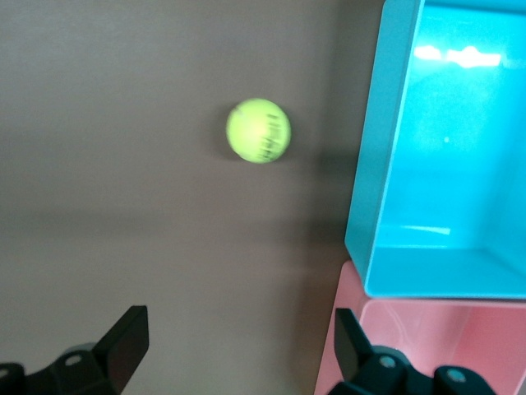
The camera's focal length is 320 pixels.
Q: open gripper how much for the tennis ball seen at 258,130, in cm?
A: 6.9 cm
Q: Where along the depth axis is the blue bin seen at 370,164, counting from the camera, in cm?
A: 35.1 cm
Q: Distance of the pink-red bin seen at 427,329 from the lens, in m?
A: 0.500 m
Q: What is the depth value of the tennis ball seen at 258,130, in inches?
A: 12.5 in
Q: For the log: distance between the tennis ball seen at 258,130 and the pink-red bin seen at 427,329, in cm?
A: 42.3 cm
